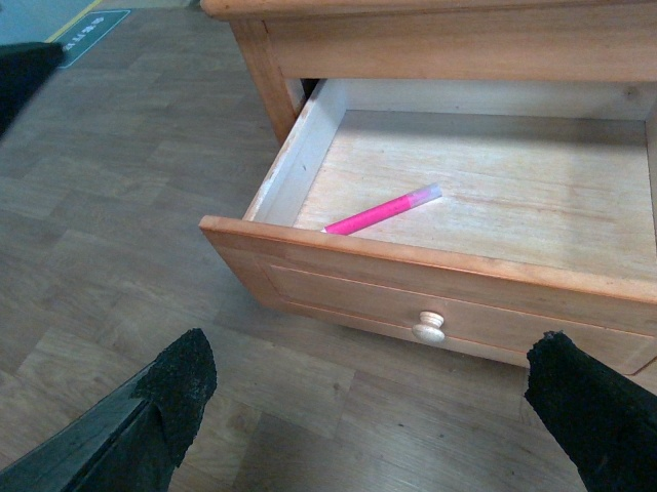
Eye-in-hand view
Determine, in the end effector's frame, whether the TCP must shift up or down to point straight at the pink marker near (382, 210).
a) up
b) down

b

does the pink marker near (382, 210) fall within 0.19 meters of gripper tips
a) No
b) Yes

a

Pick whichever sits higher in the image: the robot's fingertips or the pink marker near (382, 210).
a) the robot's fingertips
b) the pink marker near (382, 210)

b

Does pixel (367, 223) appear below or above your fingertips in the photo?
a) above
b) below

a

